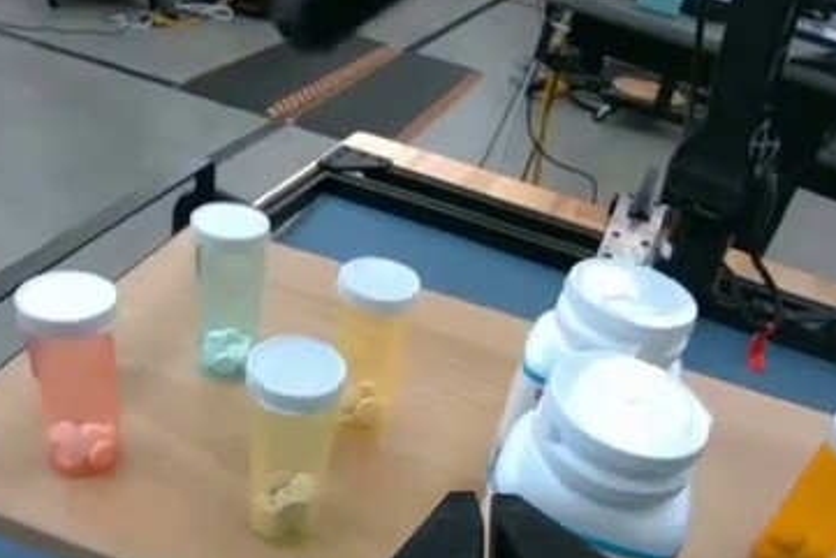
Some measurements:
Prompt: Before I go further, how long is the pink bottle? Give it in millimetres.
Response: It comes to about 63 mm.

